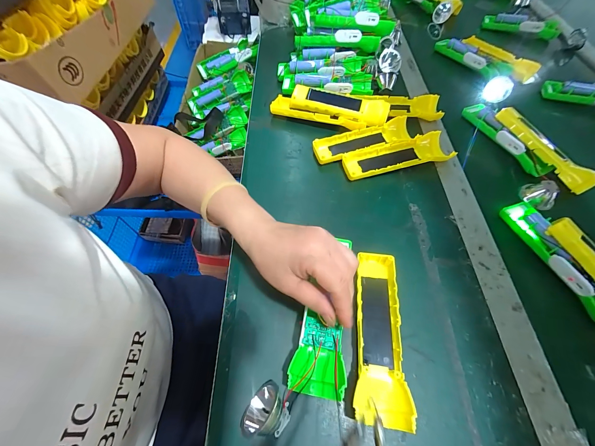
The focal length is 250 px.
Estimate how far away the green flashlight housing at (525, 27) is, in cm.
63.3
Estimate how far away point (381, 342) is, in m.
0.256
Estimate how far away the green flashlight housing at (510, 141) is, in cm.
41.8
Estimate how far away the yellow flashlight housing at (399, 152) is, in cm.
38.9
